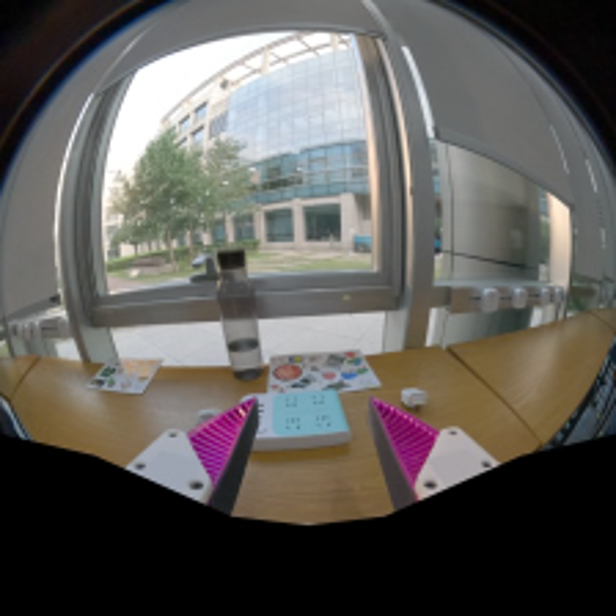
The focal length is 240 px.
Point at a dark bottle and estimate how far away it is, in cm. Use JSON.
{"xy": [235, 292], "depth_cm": 40.7}
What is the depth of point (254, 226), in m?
0.55
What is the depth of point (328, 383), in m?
0.44
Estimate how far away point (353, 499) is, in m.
0.21
